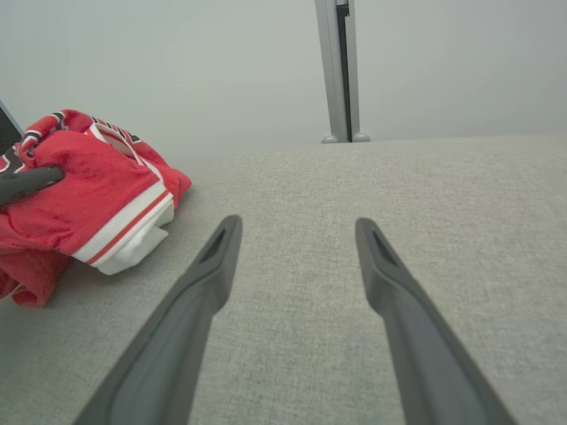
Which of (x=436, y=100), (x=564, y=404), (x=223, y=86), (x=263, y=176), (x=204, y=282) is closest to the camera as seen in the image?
(x=204, y=282)

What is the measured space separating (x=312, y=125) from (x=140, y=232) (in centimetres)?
49.6

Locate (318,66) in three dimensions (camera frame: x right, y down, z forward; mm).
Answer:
(68, -288, 557)

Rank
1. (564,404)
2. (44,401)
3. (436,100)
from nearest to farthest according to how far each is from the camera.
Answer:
1. (564,404)
2. (44,401)
3. (436,100)

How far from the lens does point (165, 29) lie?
600 mm

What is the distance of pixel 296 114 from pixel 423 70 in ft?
0.862

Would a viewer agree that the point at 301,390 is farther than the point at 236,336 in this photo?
No

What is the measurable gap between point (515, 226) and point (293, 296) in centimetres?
16.0

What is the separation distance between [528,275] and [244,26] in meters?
0.602

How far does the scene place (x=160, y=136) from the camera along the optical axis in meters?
0.772

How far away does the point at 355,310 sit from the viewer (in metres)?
0.162

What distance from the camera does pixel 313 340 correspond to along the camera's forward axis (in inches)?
6.07

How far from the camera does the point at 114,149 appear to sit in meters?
0.215

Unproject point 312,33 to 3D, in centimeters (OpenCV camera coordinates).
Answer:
(5.3, -33.5, 52.6)

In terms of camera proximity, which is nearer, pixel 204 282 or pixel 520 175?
pixel 204 282

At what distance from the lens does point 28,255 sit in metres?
0.196

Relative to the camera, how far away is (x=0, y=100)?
869 millimetres

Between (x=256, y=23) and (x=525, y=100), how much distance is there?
526 millimetres

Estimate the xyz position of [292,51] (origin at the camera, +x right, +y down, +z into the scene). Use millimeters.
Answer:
(18, -315, 552)

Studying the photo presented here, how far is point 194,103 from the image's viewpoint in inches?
26.89

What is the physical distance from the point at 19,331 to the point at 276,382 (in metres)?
0.196

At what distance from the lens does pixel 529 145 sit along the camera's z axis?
0.274 m
